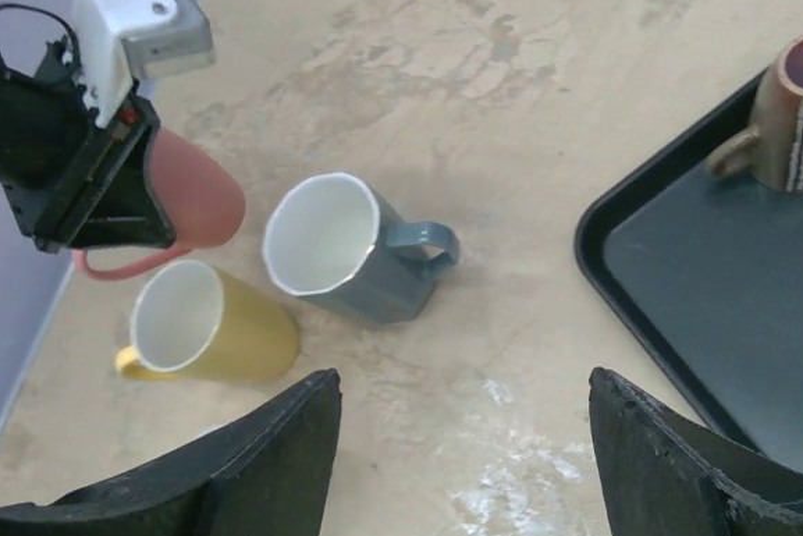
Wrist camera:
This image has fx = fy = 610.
Q: If a vertical line swept across the image from right to left, which would it hit last: the brown lettered mug seen at (796, 148) or the yellow mug seen at (223, 325)?
A) the brown lettered mug
B) the yellow mug
A: B) the yellow mug
Q: Suppose someone rolled the brown lettered mug seen at (796, 148) directly at the pink mug seen at (195, 185). Would it head toward the right or left of the photo?
A) right
B) left
A: B) left
Q: Which way, right or left, should you tell someone standing in front of the camera and facing it to turn so the yellow mug seen at (223, 325) is straight ahead?
A) right
B) left
A: A) right
